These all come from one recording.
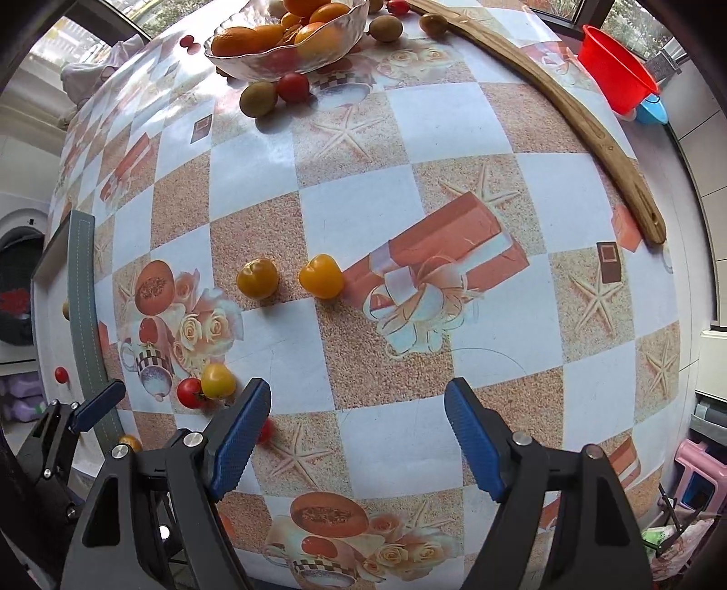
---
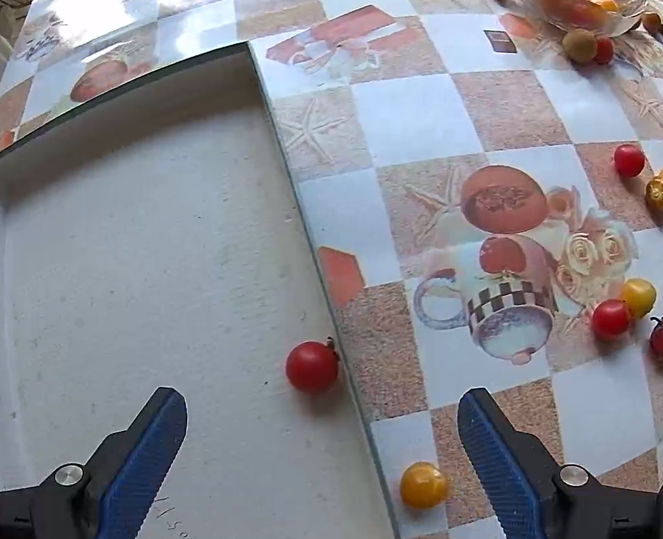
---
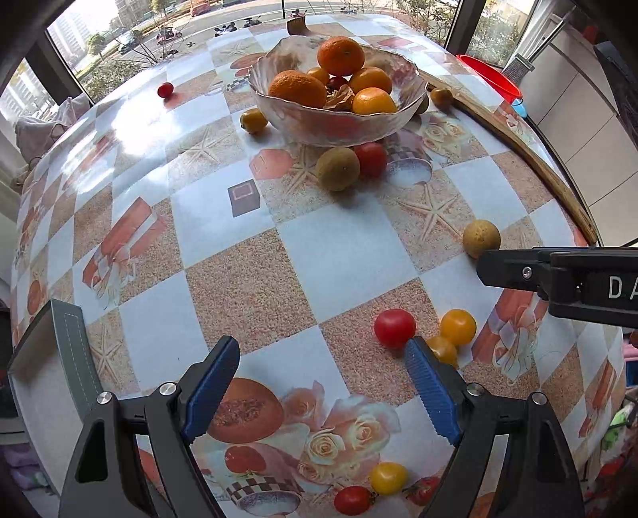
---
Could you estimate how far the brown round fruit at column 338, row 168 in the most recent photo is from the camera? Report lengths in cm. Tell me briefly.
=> I'd say 13.5 cm.
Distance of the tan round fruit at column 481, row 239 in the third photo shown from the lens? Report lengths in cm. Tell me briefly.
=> Estimated at 12.5 cm.
